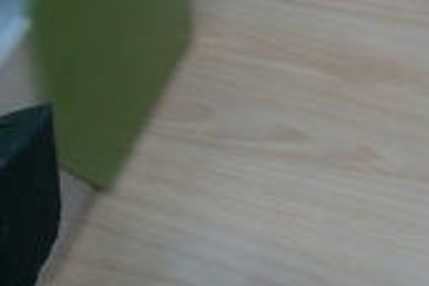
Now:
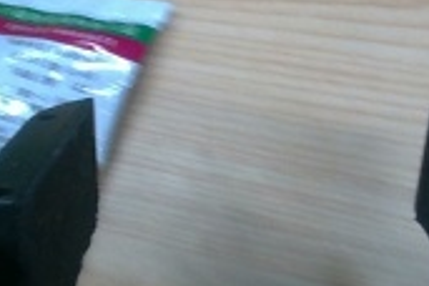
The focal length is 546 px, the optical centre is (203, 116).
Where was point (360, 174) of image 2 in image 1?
out of view
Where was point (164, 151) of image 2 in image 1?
[302, 262]
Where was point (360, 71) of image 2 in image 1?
[421, 224]
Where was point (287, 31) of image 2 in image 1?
[375, 193]
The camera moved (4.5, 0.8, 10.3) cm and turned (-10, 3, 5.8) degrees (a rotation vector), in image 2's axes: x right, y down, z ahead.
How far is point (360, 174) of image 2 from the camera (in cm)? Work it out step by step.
Same point in image 1: out of view, so can't triangulate
Depth by eye ≈ 13.6 cm
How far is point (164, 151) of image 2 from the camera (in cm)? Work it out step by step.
Same point in image 1: (302, 262)
Lens distortion: small
Without the rotation = (302, 262) rotated by (10, -3, -5.8) degrees = (279, 154)
Shift in x = 279 - 164 = 115 px
Pixels from centre = 279 - 203 = 76 px
Depth = (focal length × move right - pixels from centre × move ahead) / shift = (546 × 4.5 - 76 × 10.3) / 115 = (2457 - 782.8) / 115 = 1674.2 / 115 = 14.6 cm
